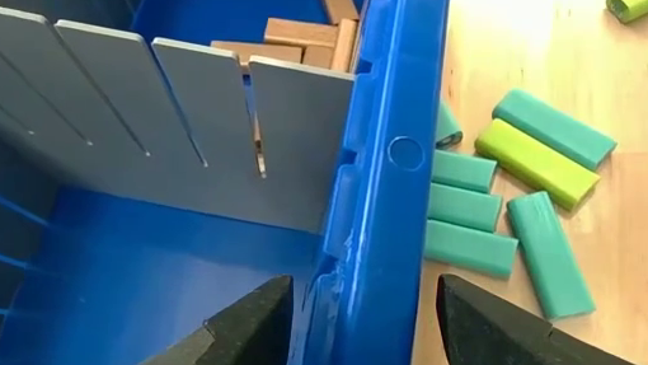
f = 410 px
For a 0.011 m opening, is the teal block at (562, 289) narrow enough? (Y/N)

N.

Out of the tan wooden block at (287, 32) and the teal block at (562, 289), which is closer in? Answer in a sentence.

The teal block is closer to the camera.

The teal block at (562, 289), length end to end? Tell me briefly.

around 0.074 m

